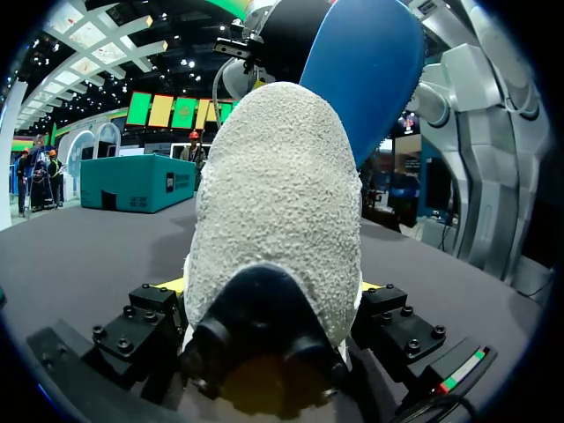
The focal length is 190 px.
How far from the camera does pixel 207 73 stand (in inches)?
165.83

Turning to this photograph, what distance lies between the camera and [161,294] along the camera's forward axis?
6.4 cm

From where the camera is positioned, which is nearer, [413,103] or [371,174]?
[413,103]

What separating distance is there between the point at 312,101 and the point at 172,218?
376mm

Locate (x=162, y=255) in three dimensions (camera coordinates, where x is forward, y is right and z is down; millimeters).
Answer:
(191, -136, 53)

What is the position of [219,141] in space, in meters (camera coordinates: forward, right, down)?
(0.065, -0.021, -0.026)

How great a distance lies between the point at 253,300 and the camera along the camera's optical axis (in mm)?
47

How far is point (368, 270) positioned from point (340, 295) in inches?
7.20

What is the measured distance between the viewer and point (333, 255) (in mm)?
55

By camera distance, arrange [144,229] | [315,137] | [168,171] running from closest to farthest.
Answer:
1. [315,137]
2. [144,229]
3. [168,171]

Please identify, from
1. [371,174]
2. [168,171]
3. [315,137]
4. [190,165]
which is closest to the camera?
[315,137]

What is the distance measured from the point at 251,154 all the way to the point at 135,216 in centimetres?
41.3

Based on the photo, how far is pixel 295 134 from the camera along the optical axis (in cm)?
6.2

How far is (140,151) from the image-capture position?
417.7cm

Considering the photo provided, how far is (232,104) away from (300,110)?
278.9 cm

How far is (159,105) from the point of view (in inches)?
162.54

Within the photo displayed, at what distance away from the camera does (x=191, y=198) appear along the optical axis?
2.152 feet

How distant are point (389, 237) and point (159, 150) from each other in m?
5.64

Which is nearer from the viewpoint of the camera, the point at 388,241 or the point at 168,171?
the point at 388,241

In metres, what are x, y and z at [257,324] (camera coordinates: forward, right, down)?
(0.045, -0.005, 0.032)

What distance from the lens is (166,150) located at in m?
4.41

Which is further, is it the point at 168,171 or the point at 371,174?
the point at 371,174

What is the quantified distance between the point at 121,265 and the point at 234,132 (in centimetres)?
19.2
